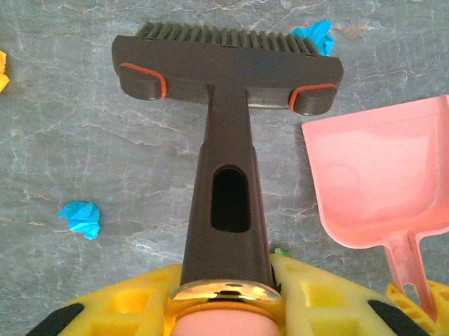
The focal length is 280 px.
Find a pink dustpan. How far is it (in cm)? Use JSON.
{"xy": [379, 160], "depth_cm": 27.9}
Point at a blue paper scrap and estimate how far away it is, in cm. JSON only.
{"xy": [81, 215], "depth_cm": 25.0}
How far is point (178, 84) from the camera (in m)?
0.144
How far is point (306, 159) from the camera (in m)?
0.272
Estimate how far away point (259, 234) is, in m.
0.075
